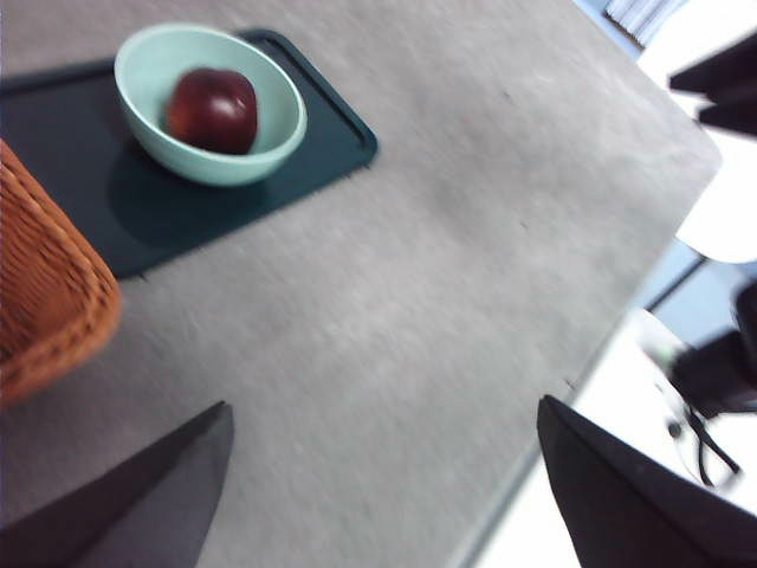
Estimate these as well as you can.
quick one: wrist camera frame, up or down for the fingers to point at the pale green bowl seen at column 159, row 53
Return JSON.
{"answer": "up"}
With respect to the gripper, is the red apple seen at column 214, row 101 located on the left or on the right? Return JSON.
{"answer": "left"}
Looking at the image, how far left or right of the fingertips is the wicker basket seen at column 59, row 290 in inches? Return JSON. Positive means right.
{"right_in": -6.4}
Which way is the pale green bowl seen at column 159, row 53 from the fingertips, left or right, and how far in inches? Return JSON. Positive means right.
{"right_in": -6.3}
In the direction the gripper is pointing, how far off is the pale green bowl seen at column 159, row 53 in inches? Return JSON.
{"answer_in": 11.9}
Along the gripper's axis, how far is the wicker basket seen at column 59, row 290 ahead of the jaws in inches? Return JSON.
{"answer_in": 5.6}
